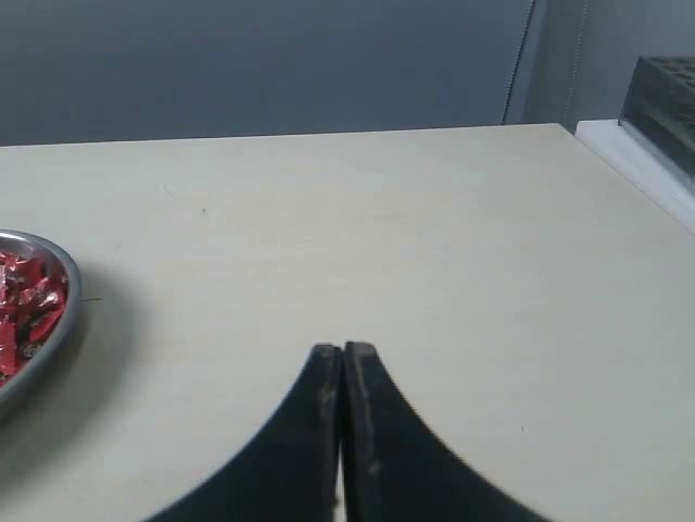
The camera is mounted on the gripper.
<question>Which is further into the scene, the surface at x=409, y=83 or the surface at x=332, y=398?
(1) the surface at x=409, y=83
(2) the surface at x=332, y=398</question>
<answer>(1) the surface at x=409, y=83</answer>
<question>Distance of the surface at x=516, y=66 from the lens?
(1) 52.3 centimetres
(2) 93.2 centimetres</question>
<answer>(2) 93.2 centimetres</answer>
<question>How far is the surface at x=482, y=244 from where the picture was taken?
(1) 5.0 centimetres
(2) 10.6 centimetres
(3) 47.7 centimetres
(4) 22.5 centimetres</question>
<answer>(3) 47.7 centimetres</answer>
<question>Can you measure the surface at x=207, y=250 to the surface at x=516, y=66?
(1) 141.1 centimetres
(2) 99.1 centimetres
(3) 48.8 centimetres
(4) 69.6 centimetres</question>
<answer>(4) 69.6 centimetres</answer>
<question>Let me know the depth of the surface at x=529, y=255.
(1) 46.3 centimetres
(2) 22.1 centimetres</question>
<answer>(1) 46.3 centimetres</answer>
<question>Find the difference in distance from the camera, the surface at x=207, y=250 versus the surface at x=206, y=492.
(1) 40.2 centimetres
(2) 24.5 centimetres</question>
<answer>(1) 40.2 centimetres</answer>
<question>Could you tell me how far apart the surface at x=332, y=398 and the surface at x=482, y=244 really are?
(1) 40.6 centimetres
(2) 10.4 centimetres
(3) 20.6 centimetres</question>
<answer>(1) 40.6 centimetres</answer>
